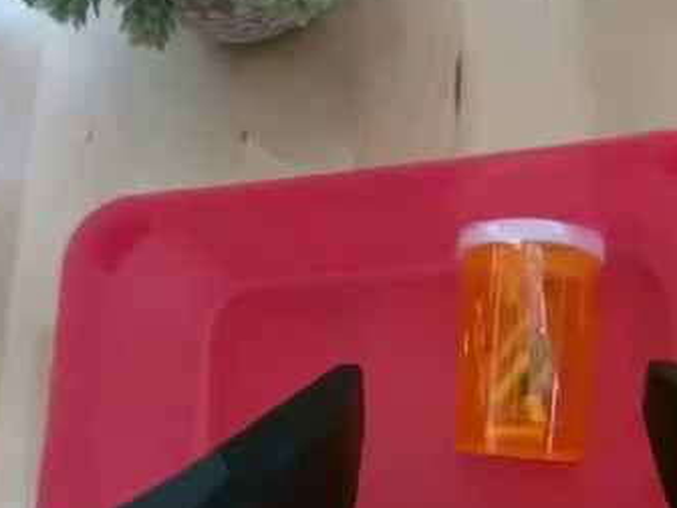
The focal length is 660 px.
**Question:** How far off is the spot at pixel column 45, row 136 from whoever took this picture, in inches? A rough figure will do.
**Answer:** around 12 in

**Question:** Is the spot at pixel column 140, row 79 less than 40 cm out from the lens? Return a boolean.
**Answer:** true

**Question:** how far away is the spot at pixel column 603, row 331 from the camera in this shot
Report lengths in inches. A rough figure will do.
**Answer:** around 8 in

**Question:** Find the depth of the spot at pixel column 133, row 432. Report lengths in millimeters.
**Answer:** around 206 mm

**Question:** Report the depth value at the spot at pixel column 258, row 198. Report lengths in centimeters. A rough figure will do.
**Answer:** around 19 cm

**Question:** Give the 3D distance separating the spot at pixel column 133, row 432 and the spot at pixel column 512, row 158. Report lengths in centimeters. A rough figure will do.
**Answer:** around 14 cm

